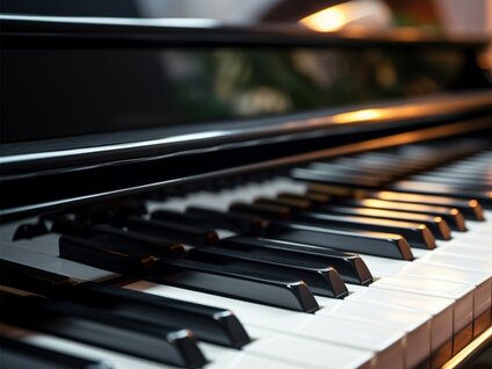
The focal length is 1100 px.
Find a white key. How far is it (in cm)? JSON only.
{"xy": [306, 328], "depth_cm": 46.2}
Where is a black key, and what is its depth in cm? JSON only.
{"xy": [166, 313], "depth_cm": 45.7}
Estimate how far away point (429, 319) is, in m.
0.481
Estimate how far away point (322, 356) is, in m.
0.435
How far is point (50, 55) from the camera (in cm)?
65.6
